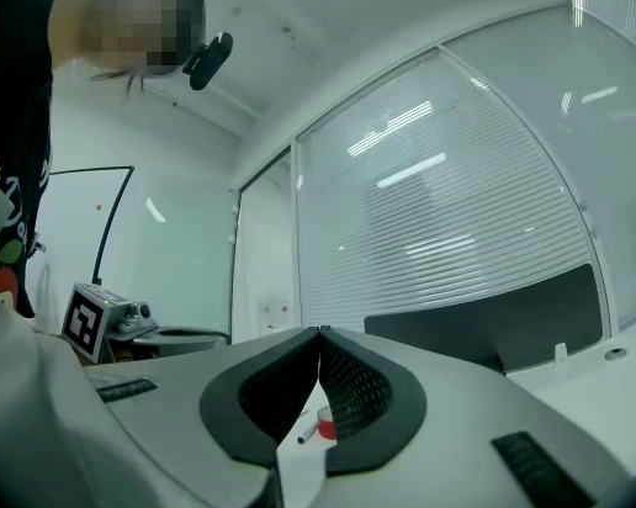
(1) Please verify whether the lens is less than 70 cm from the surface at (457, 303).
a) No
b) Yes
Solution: b)
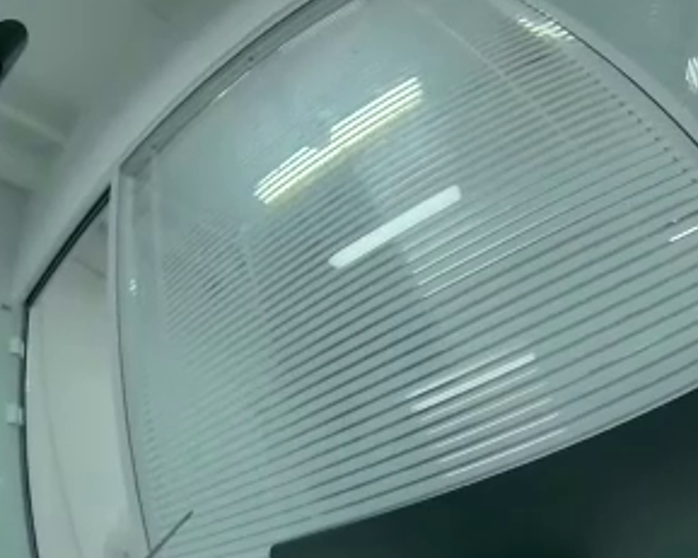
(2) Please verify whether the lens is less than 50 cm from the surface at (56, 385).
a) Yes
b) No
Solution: b)
